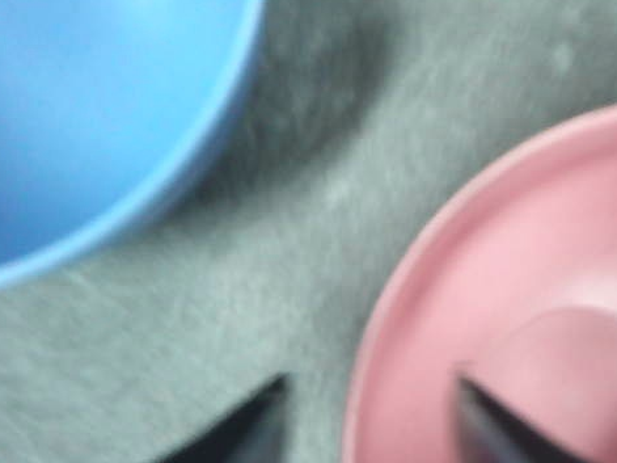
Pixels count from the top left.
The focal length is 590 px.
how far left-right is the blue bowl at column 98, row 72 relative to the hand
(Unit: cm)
The side offset from the fingertips to the blue bowl at column 98, row 72 works out to 8.5 centimetres left.

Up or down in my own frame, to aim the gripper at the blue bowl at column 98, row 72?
In the gripper's frame, pointing straight at the blue bowl at column 98, row 72 requires the gripper to move up.

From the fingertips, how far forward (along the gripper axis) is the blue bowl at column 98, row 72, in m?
Depth-wise, along the approach, the blue bowl at column 98, row 72 lies in front of the fingers by 0.080 metres.

